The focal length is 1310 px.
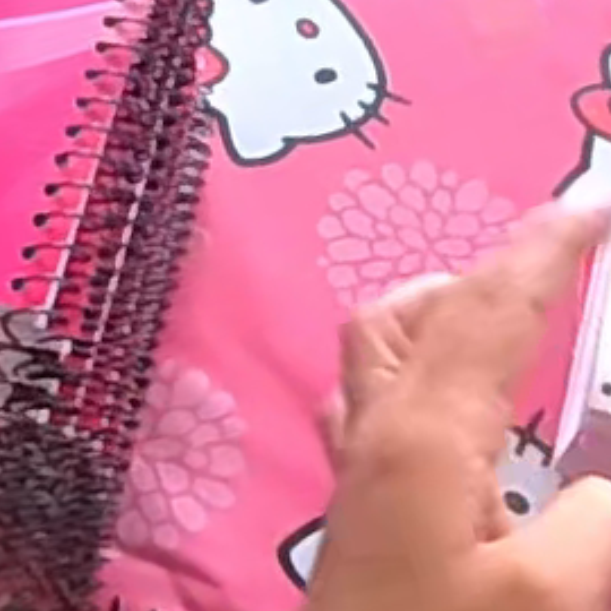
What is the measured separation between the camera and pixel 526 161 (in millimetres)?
439

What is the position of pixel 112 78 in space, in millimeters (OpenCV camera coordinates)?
(-37, -44, 247)

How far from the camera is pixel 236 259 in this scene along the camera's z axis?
0.415 meters

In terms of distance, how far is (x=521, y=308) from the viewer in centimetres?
29.7

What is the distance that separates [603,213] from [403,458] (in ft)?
0.251

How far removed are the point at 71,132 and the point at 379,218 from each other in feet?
0.655

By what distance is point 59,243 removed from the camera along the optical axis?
0.233 m

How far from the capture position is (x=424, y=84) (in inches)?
17.62

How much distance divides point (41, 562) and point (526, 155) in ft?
0.670

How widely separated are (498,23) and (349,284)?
114 millimetres

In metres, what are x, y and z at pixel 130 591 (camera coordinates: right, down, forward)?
(-0.050, 0.080, 0.375)

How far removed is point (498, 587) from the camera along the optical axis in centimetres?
26.5

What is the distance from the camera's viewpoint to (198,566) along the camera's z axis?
0.381 metres

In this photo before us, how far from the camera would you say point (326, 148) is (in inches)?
17.21

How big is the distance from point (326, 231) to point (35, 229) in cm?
20.0

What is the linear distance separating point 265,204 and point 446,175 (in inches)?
2.42

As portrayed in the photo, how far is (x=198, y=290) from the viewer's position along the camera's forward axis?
16.09 inches

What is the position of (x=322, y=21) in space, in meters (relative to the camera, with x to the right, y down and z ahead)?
(0.006, -0.100, 0.455)
